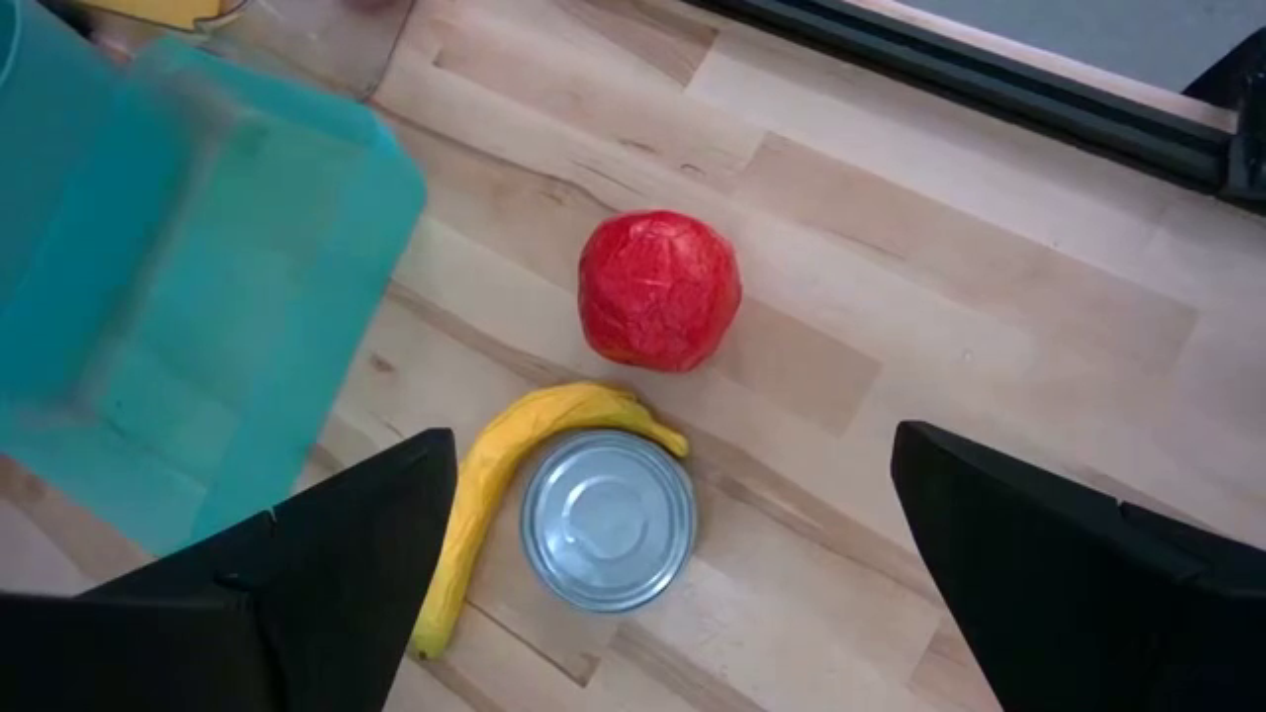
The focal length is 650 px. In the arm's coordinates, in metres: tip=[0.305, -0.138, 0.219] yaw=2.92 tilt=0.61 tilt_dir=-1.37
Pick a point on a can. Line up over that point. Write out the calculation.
Can: at (608, 519)
Spot straight below the gripper: (775, 476)
Gap right in the image ≈ -0.076 m
Gap up in the image ≈ -0.020 m
Image right, in the arm's axes = (cos(yaw), sin(yaw)) = (cos(2.92), sin(2.92)) = (-0.976, 0.220)
Image up, in the arm's axes = (-sin(yaw), cos(yaw)) = (-0.220, -0.976)
Move = gap right × image right + gap up × image up = -0.076 × (-0.976, 0.220) + (-0.020) × (-0.220, -0.976) = (0.079, 0.003) m
Target = tip + move = (0.305, -0.138) + (0.079, 0.003) = (0.384, -0.135) m
Length of the move = √(0.079² + 0.003²) = 0.079 m
Lined up to begin with (within 0.02 m)? 0.079 ≥ 0.02, so no
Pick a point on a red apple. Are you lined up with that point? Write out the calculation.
Red apple: at (659, 291)
Spot straight below the gripper: (775, 476)
Gap right in the image ≈ -0.040 m
Gap up in the image ≈ 0.077 m
Image right, in the arm's axes = (cos(yaw), sin(yaw)) = (cos(2.92), sin(2.92)) = (-0.976, 0.220)
Image up, in the arm's axes = (-sin(yaw), cos(yaw)) = (-0.220, -0.976)
Move = gap right × image right + gap up × image up = -0.040 × (-0.976, 0.220) + 0.077 × (-0.220, -0.976) = (0.022, -0.084) m
Target = tip + move = (0.305, -0.138) + (0.022, -0.084) = (0.327, -0.222) m
Length of the move = √(0.022² + (-0.084)²) = 0.087 m
Lined up (within 0.02 m)? 0.087 ≥ 0.02, so no
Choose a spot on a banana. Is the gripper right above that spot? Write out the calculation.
Banana: at (477, 477)
Spot straight below the gripper: (775, 476)
Gap right in the image ≈ -0.142 m
Gap up in the image ≈ -0.001 m
Image right, in the arm's axes = (cos(yaw), sin(yaw)) = (cos(2.92), sin(2.92)) = (-0.976, 0.220)
Image up, in the arm's axes = (-sin(yaw), cos(yaw)) = (-0.220, -0.976)
Move = gap right × image right + gap up × image up = -0.142 × (-0.976, 0.220) + (-0.001) × (-0.220, -0.976) = (0.139, -0.030) m
Target = tip + move = (0.305, -0.138) + (0.139, -0.030) = (0.444, -0.168) m
Length of the move = √(0.139² + (-0.030)²) = 0.142 m
Lined up (within 0.02 m)? 0.142 ≥ 0.02, so no
